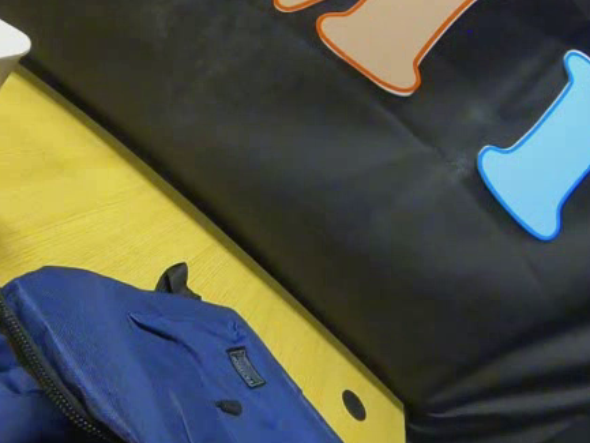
pixel (213, 342) vs pixel (429, 355) nearer - Pixel (213, 342).
pixel (61, 14) depth - 0.609m.
pixel (104, 236) depth - 0.479m.
